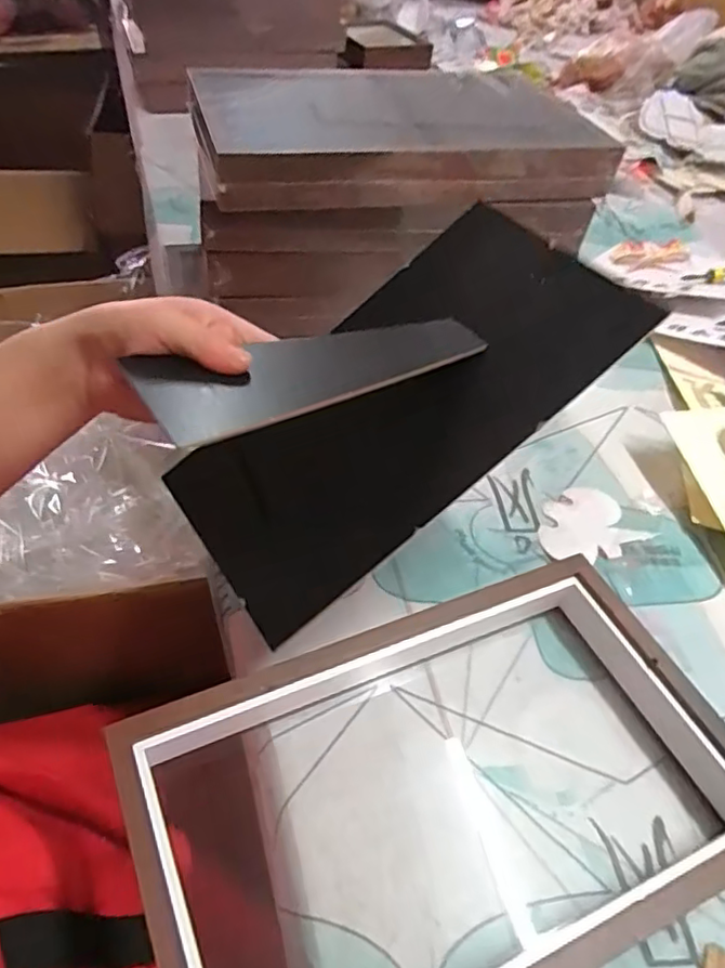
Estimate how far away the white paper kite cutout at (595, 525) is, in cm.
54.6
